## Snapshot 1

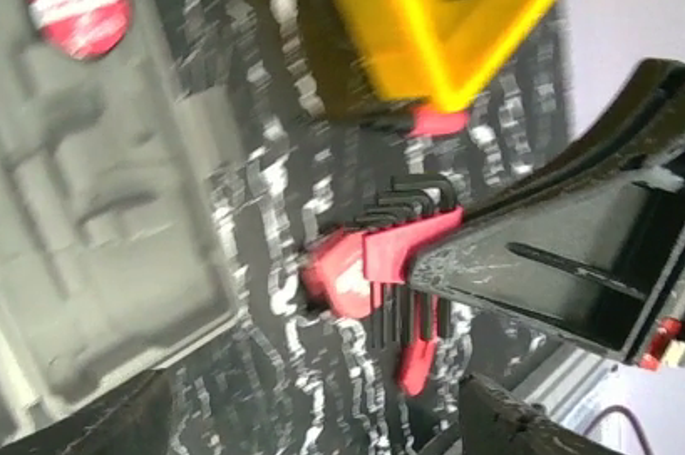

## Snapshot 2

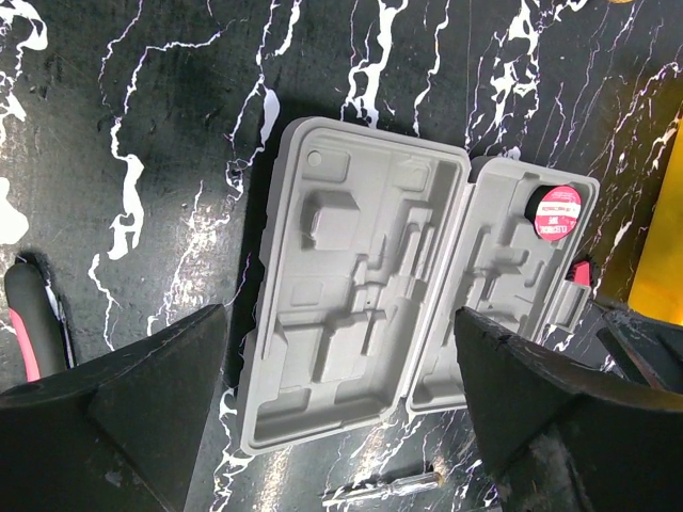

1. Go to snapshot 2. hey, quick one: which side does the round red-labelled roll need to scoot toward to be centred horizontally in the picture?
left
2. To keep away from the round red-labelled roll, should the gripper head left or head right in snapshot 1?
right
